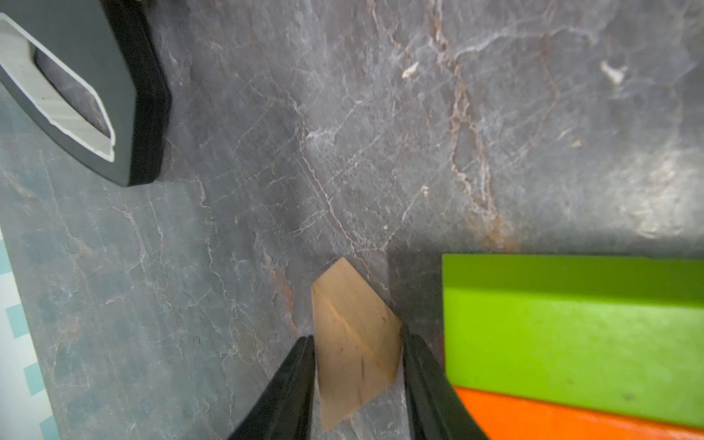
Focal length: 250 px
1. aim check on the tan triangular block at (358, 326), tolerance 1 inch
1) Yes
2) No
1) Yes
